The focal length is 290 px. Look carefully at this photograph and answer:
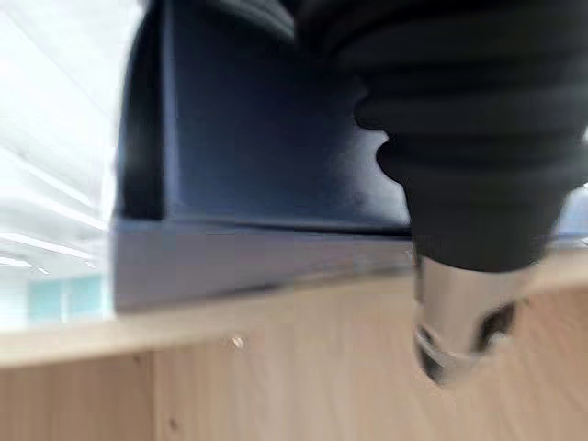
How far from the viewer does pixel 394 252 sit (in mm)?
95

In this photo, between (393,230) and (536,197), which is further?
(393,230)

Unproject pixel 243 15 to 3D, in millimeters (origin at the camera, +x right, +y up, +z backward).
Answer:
(-14, 55, -72)

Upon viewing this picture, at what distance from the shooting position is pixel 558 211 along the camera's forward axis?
2.73 inches

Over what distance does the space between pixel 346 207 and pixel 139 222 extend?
0.174 ft

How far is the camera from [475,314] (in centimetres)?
13.7

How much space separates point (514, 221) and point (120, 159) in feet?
0.33

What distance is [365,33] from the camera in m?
0.06

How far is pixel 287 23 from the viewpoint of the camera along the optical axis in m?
0.07

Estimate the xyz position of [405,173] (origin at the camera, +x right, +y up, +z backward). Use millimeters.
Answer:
(27, 16, -74)

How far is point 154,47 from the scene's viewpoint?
6.7cm

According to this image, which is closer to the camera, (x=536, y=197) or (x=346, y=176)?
(x=536, y=197)

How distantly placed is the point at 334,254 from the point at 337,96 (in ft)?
0.17

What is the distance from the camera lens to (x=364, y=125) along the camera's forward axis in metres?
0.07

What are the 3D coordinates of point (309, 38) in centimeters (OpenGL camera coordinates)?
(0.2, 4.6, -6.7)

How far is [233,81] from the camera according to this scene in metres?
0.07

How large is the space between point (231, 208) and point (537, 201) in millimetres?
70

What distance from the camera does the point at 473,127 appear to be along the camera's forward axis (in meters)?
0.06

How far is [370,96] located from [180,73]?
0.04 meters
